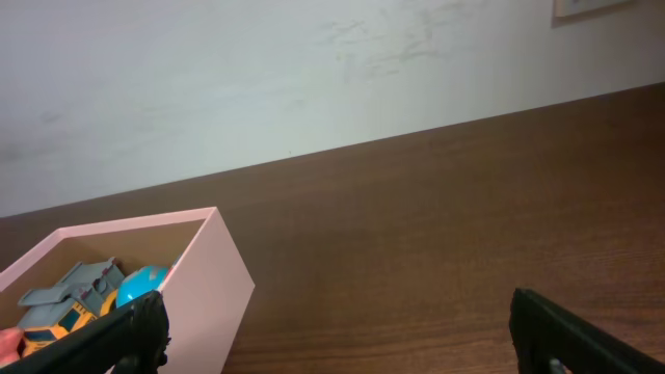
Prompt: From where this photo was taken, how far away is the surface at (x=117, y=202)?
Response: About 64.3 centimeters.

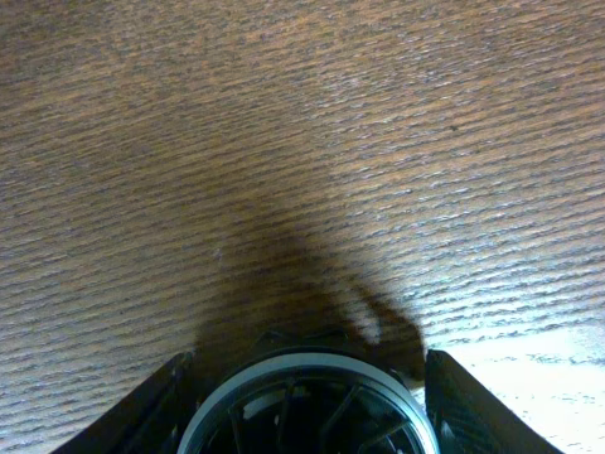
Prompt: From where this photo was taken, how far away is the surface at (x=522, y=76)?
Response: About 9.5 centimeters.

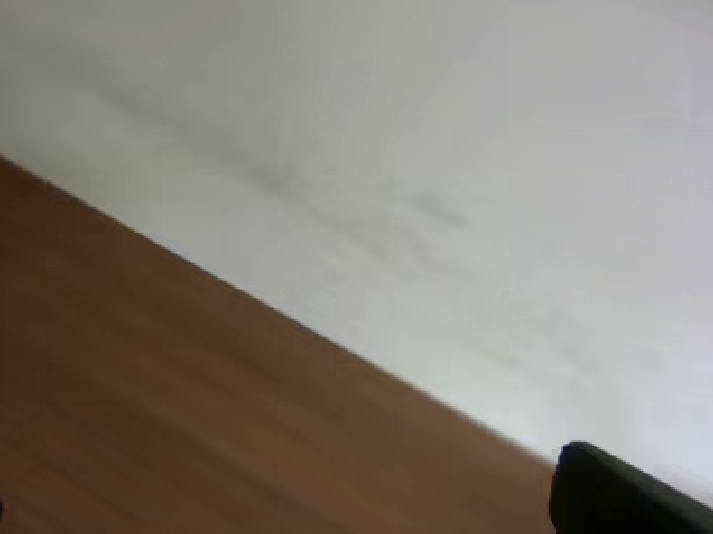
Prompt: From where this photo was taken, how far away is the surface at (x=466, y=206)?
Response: About 43.9 centimeters.

